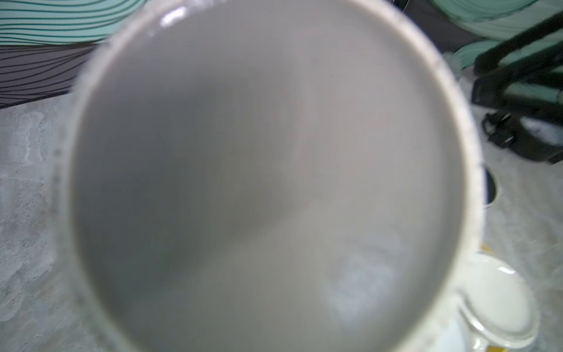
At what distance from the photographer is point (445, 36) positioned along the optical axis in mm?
580

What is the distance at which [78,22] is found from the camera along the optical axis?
13.65 inches

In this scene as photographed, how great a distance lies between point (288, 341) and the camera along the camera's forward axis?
0.06 meters

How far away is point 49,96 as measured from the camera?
1.251 feet

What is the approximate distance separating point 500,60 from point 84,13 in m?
0.57

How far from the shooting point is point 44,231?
261 mm

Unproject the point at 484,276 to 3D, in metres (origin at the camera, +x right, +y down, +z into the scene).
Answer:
(0.211, 0.090, 0.200)

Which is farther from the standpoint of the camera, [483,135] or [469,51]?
[469,51]

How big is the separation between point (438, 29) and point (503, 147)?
0.40 m

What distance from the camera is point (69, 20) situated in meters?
0.34

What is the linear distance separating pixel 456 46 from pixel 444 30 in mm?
58

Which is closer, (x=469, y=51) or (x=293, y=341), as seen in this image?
(x=293, y=341)

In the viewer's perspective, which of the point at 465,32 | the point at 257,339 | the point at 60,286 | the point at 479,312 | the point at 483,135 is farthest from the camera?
the point at 465,32

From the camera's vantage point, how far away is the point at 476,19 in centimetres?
51.6

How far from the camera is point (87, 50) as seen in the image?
376 mm

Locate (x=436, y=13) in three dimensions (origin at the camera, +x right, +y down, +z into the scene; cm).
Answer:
(46.6, -46.1, 58.0)

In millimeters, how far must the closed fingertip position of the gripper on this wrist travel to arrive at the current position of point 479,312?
220

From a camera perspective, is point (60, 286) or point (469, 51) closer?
point (60, 286)

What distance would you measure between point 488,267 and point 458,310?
0.06m

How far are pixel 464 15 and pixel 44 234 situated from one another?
98.2cm

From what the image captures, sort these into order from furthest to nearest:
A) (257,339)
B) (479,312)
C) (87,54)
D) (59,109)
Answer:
(87,54) > (59,109) > (479,312) > (257,339)

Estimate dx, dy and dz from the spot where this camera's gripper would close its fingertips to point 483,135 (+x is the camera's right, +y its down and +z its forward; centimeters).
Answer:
(44.2, -14.2, 32.8)

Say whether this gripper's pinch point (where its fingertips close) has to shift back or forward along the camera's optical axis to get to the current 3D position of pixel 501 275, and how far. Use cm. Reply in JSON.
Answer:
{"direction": "forward", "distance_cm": 10.8}

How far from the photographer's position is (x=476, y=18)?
1.690 feet

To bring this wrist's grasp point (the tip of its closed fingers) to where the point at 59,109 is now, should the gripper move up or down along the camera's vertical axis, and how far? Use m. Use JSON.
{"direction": "up", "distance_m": 0.172}

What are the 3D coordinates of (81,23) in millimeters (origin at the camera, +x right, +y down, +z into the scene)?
(-346, -261, 349)

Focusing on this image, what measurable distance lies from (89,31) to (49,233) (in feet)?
1.11
